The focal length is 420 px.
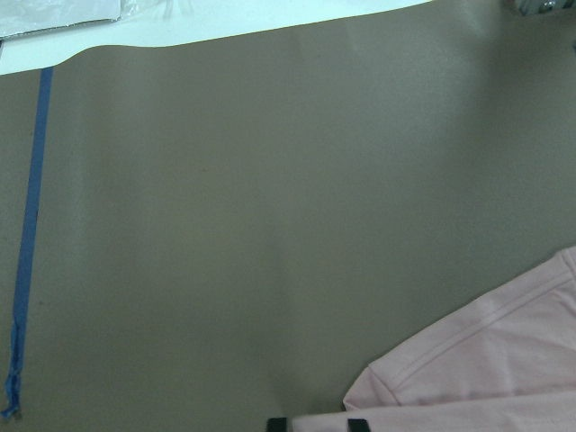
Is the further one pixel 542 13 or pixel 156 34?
pixel 156 34

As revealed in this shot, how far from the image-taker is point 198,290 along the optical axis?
10.09 inches

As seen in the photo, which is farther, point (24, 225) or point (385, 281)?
point (24, 225)

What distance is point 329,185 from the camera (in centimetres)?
27.5

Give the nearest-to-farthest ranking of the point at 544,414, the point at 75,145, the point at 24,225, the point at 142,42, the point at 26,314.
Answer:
1. the point at 544,414
2. the point at 26,314
3. the point at 24,225
4. the point at 75,145
5. the point at 142,42

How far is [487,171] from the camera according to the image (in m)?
0.270

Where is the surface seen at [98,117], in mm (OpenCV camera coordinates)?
(-141, -75, 311)

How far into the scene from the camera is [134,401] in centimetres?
23.5

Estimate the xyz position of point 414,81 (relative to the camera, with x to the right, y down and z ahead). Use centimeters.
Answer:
(9.0, -9.8, 30.1)

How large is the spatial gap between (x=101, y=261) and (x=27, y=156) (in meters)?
0.107

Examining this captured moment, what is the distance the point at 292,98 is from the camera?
0.304 m

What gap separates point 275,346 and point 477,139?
18.7 centimetres

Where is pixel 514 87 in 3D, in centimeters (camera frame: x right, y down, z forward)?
(15.8, -9.1, 29.2)

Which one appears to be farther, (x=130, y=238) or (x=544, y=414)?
(x=130, y=238)

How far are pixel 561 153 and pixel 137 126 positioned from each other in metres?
0.290

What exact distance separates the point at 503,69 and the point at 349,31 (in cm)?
11.5

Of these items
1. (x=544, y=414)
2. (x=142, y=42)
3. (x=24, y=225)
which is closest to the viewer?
(x=544, y=414)

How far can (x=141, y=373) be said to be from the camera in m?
0.240

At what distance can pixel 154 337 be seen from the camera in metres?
0.248

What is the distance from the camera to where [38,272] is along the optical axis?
0.268m

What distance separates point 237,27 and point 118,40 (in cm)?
13.9

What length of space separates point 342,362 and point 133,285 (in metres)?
0.135

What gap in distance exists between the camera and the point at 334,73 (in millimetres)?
309
